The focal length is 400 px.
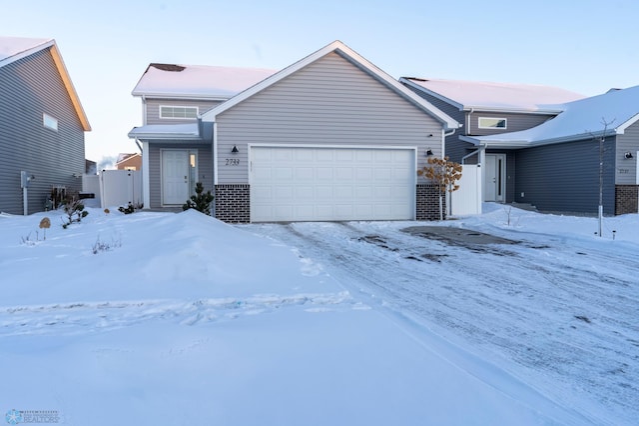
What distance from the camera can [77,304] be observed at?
3908 mm

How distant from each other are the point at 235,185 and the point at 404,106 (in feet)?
18.9

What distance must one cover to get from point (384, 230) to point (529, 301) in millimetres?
5980

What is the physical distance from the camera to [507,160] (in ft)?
60.1

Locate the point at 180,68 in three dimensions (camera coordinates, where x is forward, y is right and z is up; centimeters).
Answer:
(1909, -668, 692)

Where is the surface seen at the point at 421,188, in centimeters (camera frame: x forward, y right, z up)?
(1259, 324, 77)

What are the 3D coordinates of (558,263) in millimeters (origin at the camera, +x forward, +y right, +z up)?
(6375, 3830, -808)

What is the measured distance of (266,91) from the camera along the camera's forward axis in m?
11.6

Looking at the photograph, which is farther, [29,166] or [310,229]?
[29,166]

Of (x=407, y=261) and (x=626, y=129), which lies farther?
(x=626, y=129)

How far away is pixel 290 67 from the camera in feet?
37.9

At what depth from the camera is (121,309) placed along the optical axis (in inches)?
151

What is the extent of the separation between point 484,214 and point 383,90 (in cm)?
559

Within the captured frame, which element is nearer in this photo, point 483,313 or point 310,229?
point 483,313

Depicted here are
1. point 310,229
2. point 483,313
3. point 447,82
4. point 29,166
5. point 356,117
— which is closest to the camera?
point 483,313

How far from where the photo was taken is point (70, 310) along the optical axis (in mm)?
3793

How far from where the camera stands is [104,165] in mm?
69562

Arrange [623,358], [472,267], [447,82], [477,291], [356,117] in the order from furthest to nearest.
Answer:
[447,82], [356,117], [472,267], [477,291], [623,358]

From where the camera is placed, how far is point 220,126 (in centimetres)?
1134

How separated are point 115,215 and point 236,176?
12.1 feet

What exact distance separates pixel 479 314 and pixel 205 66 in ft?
63.8

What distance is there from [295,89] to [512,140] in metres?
10.1

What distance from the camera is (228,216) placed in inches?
451
